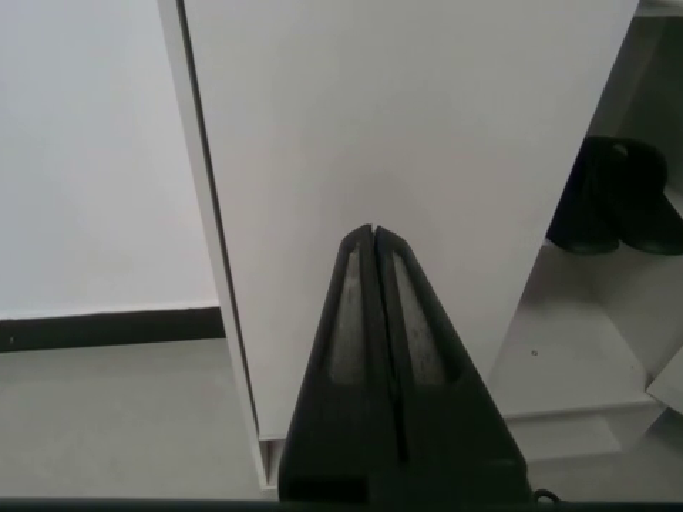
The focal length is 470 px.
Check the photo: how much farther is the black slippers at [622, 199] than point [357, 145] (centimeters)? Tell me briefly. 20.4 centimeters more distance.
Say the depth of point [374, 50]. In centimeters, please. Tell me briefly. That's 24.5 centimeters.
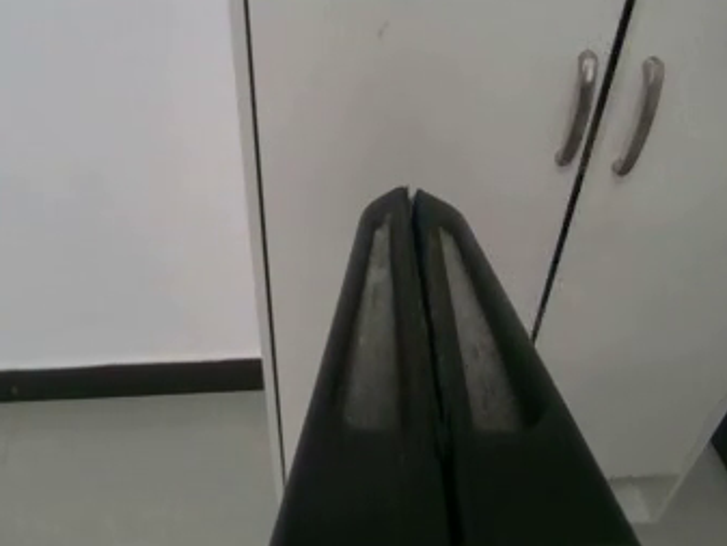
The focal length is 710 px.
Say the depth of the cabinet at [421, 87]. In centimeters, please. Tell me briefly. That's 47.2 centimeters.
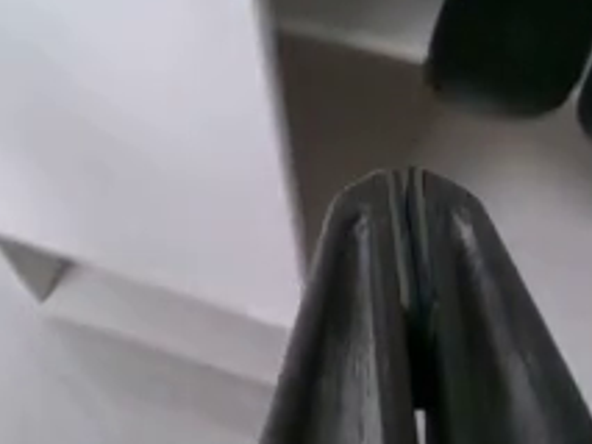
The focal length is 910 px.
Say the depth of point [176, 331]. In centimeters, please. Tell me briefly. That's 79.9 centimeters.
